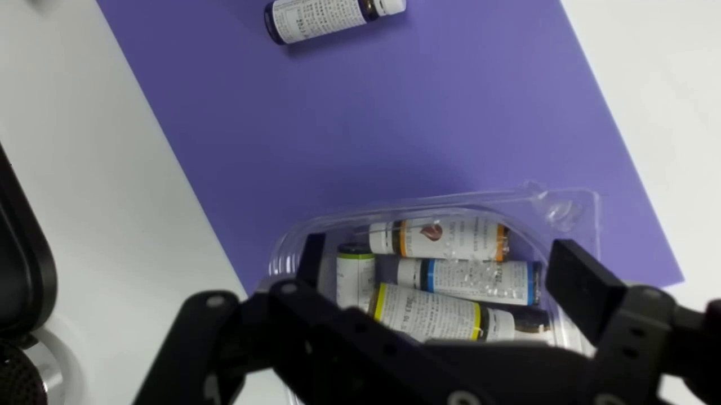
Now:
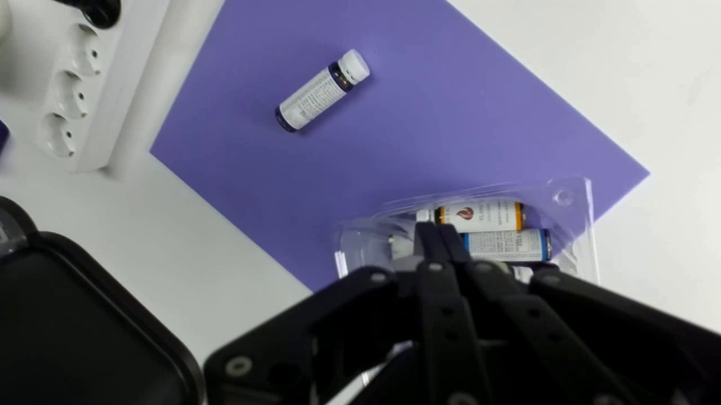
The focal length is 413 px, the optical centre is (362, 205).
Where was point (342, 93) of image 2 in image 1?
[360, 19]
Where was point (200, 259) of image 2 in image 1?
[111, 158]
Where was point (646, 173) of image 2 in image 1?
[680, 276]
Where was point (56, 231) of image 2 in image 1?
out of view
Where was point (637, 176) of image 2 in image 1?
[671, 276]
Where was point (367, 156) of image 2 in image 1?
[359, 114]
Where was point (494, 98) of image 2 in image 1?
[544, 104]
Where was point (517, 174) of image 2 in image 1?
[529, 211]
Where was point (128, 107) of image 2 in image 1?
out of view
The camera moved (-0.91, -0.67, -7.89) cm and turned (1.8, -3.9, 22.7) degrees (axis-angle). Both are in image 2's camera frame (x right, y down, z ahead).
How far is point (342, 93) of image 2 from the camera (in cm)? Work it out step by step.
Same point in image 1: (360, 19)
Lens distortion: small
Without the rotation = (360, 19) rotated by (-1.8, 3.9, -22.7) degrees = (319, 44)
Disparity in y = 44 − 93 = -49 px
Pixels from centre = 44 − 205 = -161 px
Depth = (focal length × move down − pixels from centre × move ahead) / disparity = (413 × (-0.67) − (-161) × (-7.89)) / (-49) = (-276.71 − 1270.29) / (-49) = -1547 / (-49) = 31.6 cm
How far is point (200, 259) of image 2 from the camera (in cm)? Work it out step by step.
Same point in image 1: (111, 158)
Lens distortion: small
Without the rotation = (111, 158) rotated by (-1.8, 3.9, -22.7) degrees = (151, 264)
Disparity in x = 151 − 200 = -49 px
Pixels from centre = 151 − 362 = -211 px
Depth = (focal length × move right − pixels from centre × move ahead) / disparity = (413 × (-0.91) − (-211) × (-7.89)) / (-49) = (-375.83 − 1664.79) / (-49) = -2040.62 / (-49) = 41.6 cm
